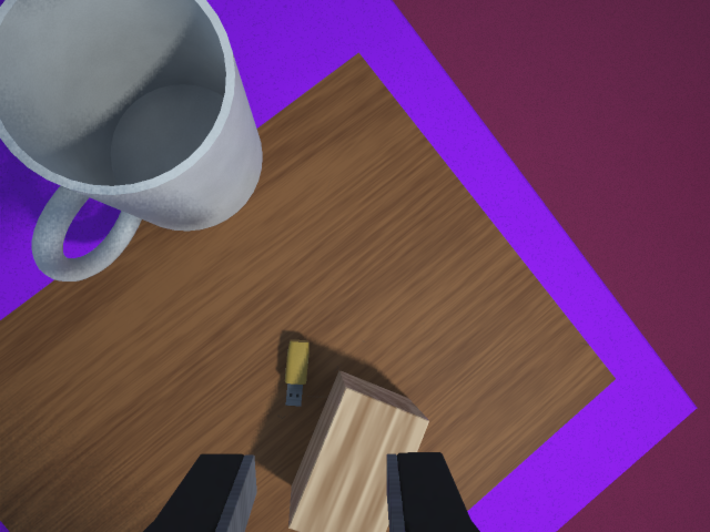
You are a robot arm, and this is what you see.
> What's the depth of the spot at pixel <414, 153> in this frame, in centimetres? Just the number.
28.7
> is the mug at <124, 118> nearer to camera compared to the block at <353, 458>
No
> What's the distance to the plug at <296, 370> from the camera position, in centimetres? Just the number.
26.3
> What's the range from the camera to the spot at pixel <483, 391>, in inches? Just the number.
11.2
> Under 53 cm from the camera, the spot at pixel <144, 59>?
Yes
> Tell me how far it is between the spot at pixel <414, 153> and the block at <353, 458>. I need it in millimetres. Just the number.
166
